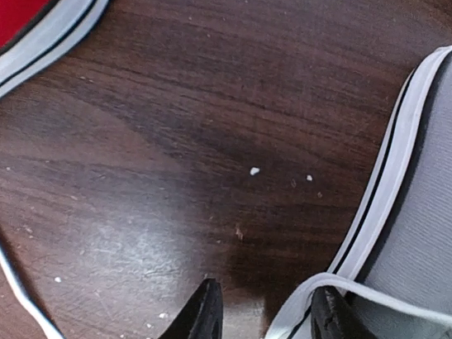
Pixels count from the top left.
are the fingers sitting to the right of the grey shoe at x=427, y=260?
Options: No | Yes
No
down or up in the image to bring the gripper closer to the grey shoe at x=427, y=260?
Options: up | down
up
